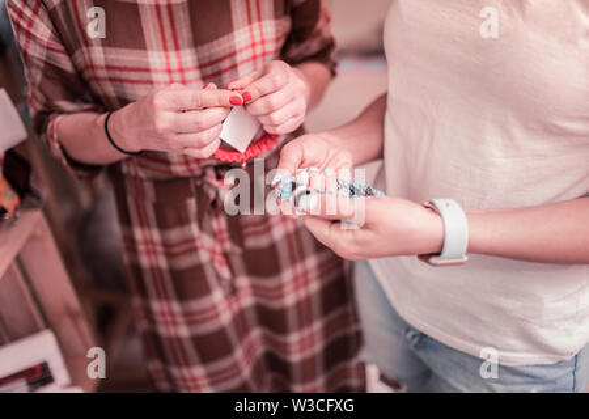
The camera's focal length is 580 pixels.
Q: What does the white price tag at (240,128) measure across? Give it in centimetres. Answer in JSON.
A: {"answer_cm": 3.7}
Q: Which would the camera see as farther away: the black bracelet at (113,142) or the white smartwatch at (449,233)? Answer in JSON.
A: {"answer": "black bracelet"}
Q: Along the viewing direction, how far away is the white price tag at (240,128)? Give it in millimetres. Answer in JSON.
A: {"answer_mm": 630}
